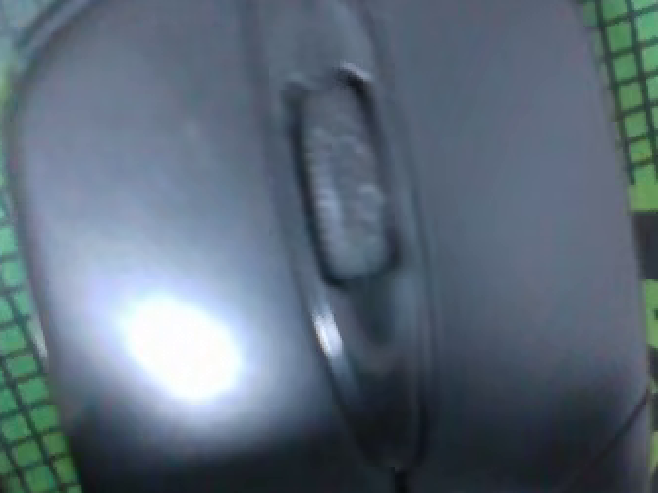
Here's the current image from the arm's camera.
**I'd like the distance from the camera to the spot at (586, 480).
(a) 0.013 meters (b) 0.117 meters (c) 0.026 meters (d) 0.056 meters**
(b)

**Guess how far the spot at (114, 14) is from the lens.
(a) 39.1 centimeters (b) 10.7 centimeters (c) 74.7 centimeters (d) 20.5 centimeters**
(b)

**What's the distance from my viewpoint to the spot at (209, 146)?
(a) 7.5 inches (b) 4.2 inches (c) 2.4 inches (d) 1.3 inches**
(b)

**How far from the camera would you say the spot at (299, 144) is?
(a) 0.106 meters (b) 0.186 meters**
(a)

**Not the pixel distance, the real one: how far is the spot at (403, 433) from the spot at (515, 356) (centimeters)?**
1.3 centimeters

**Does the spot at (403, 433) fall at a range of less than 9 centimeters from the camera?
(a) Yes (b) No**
(b)

